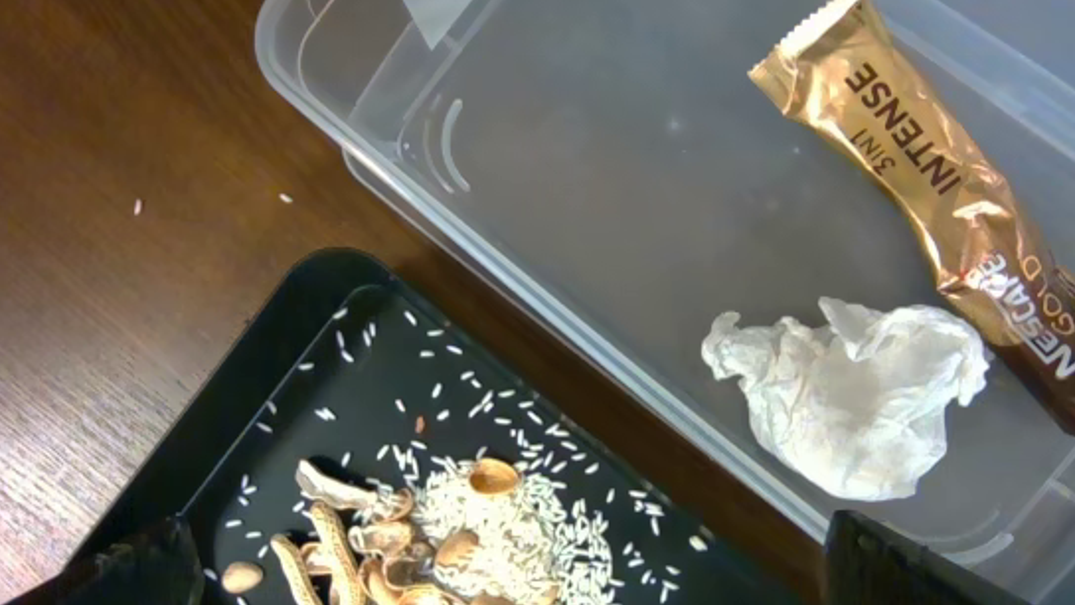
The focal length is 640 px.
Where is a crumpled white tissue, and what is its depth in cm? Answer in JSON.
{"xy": [860, 388], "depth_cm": 20.1}
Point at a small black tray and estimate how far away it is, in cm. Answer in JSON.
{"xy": [259, 439], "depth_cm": 27.7}
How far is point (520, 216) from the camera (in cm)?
27.0
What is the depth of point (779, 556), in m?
0.255
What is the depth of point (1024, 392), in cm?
24.6
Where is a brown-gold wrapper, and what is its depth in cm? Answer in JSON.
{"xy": [939, 202], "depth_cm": 22.5}
